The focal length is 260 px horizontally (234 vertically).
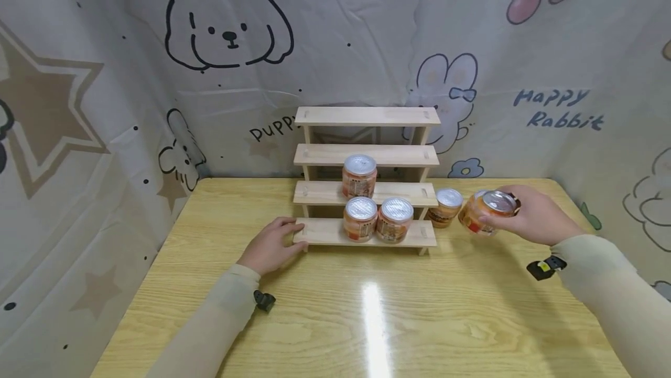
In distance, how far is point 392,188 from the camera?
0.55 meters

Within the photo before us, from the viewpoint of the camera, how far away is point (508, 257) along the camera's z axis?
0.55m

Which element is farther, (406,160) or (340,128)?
(340,128)

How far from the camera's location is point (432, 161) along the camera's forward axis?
1.719ft

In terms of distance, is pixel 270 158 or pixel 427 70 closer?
pixel 427 70

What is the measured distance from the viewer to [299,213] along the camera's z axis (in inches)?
25.30

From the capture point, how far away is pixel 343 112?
0.55m

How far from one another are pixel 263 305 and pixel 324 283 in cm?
12.6

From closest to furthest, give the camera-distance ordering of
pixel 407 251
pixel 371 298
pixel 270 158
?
pixel 371 298, pixel 407 251, pixel 270 158

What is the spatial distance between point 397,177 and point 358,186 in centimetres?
27.9

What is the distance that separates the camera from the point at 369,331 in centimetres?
45.8

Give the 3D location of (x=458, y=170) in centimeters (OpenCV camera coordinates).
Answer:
(34.0, -5.8, 71.5)

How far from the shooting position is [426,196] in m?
0.53

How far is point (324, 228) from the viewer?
54.2cm

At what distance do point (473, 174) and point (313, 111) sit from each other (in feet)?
1.59

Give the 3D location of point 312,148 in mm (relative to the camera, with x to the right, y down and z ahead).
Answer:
(-51, -100, 560)

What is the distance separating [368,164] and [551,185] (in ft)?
1.85

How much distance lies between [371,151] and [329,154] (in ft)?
0.30

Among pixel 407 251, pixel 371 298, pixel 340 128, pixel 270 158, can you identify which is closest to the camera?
pixel 371 298

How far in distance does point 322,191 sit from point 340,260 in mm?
168

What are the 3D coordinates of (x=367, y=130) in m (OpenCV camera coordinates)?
(0.075, -0.157, 0.619)

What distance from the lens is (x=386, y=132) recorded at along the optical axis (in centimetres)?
62.1

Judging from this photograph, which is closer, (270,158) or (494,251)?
(494,251)
